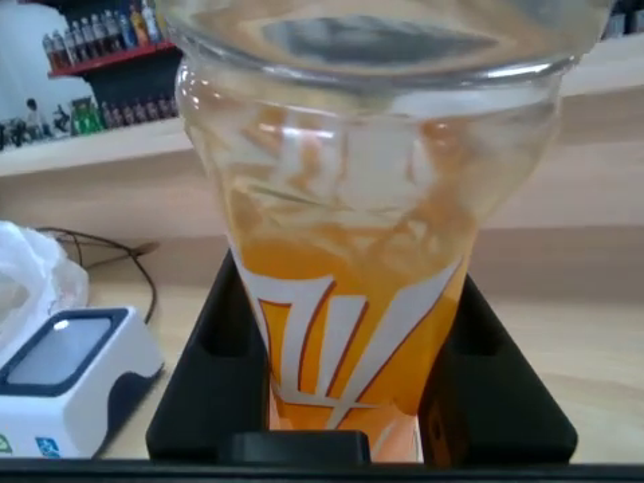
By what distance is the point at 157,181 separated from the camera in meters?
0.638

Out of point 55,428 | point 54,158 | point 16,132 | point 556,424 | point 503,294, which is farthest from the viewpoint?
point 16,132

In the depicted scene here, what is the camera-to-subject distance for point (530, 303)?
36.1 centimetres

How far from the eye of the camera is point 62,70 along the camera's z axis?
2.118 meters

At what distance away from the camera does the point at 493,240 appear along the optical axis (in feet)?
1.502

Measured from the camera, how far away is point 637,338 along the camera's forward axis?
12.18 inches

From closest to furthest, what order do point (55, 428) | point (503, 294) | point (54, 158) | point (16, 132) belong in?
point (55, 428) → point (503, 294) → point (54, 158) → point (16, 132)

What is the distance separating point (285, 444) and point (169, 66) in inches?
92.58

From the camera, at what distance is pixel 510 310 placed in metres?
0.360

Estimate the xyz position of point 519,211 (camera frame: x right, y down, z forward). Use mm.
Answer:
(205, -31, 464)

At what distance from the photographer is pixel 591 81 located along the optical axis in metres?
0.308

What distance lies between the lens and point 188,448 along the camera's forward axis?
6.2 cm

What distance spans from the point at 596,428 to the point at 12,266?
0.610m

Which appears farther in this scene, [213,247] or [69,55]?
[69,55]

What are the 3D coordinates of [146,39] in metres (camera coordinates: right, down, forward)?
(-0.802, -0.926, 1.976)

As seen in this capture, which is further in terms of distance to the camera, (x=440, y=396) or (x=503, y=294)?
(x=503, y=294)

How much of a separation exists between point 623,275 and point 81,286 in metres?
0.566

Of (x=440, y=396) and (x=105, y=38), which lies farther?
(x=105, y=38)

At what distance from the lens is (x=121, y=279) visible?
576 millimetres

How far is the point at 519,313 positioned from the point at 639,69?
0.188 m

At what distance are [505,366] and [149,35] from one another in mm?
2279

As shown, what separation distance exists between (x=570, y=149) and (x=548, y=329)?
0.599 feet

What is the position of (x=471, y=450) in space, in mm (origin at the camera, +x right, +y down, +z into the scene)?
(22, 30, 64)
